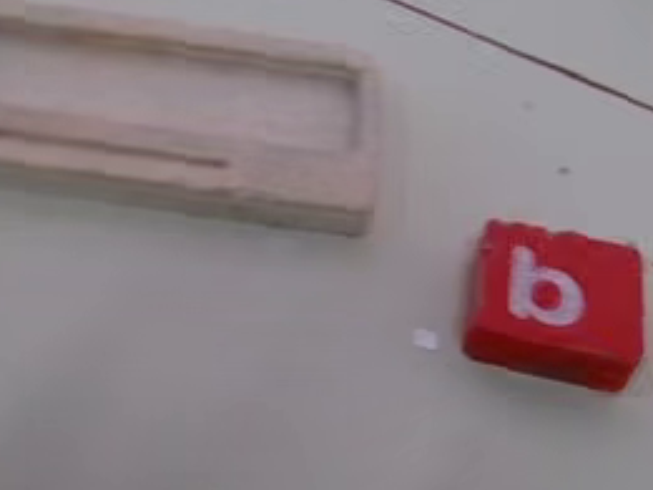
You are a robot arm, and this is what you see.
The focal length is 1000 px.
> what is distance of point x=511, y=262 to the camera
(A) 51 mm
(B) 100 mm
(C) 196 mm
(C)
> In this picture, how far from the camera is point x=272, y=162?
(A) 330 mm
(B) 135 mm
(C) 211 mm
(D) 515 mm
(C)
> I need the actual distance from point x=614, y=337 to point x=511, y=262, not the on-screen one.
24 mm.
> Can you tell how far point x=533, y=358 is from the camera?
(A) 91 mm
(B) 184 mm
(B)
> Checking: how far is point x=473, y=368 from my camera right now?
(A) 303 mm
(B) 185 mm
(B)
